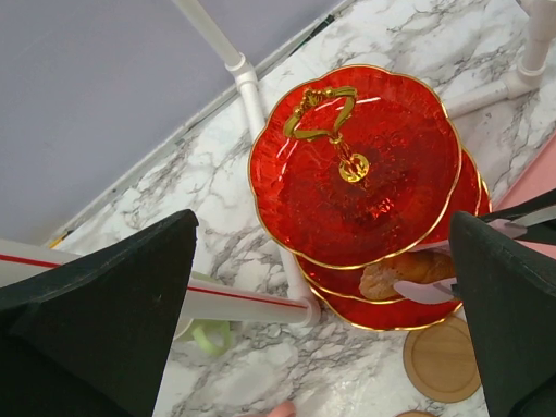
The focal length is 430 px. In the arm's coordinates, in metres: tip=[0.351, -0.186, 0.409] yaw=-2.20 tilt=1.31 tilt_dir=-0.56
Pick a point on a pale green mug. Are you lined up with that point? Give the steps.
Pale green mug: pixel (209, 339)
Where the gripper would land if lowered vertically: (416, 314)
Error right in the picture ≈ -0.223 m
Error up in the picture ≈ -0.025 m
Picture right, in the arm's axes = (cos(yaw), sin(yaw)) = (cos(-2.20), sin(-2.20)) = (-0.589, -0.808)
Picture up, in the arm's axes = (-sin(yaw), cos(yaw)) = (0.808, -0.589)
Move = error right * picture right + error up * picture up = -0.223 * (-0.589, -0.808) + (-0.025) * (0.808, -0.589) = (0.111, 0.195) m
Target = tip + move = (0.351, -0.186) + (0.111, 0.195) = (0.462, 0.009) m
Length of the move = sqrt(0.111^2 + 0.195^2) = 0.224 m
Lined up (within 0.02 m)? 0.224 >= 0.02, so no
